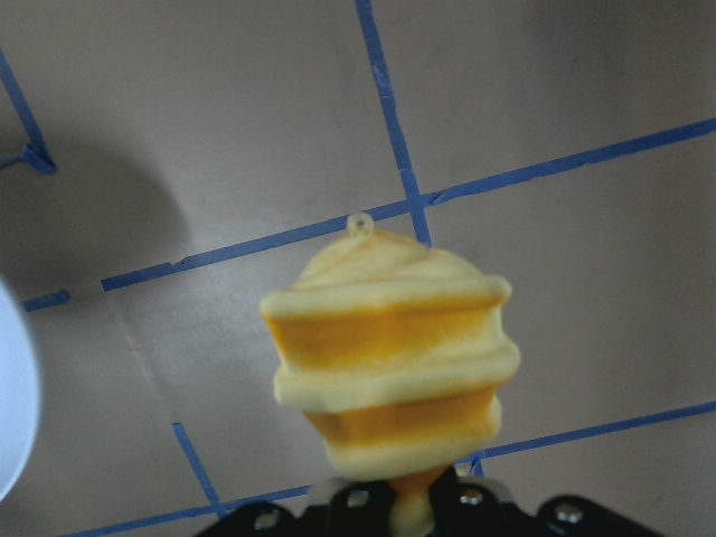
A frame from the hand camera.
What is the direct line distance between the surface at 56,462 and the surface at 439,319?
~0.505 m
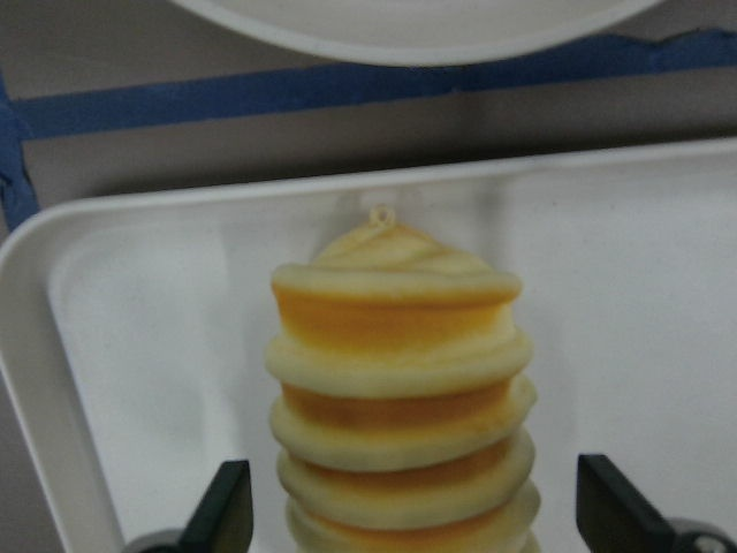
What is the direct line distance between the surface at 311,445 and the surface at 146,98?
~0.093 m
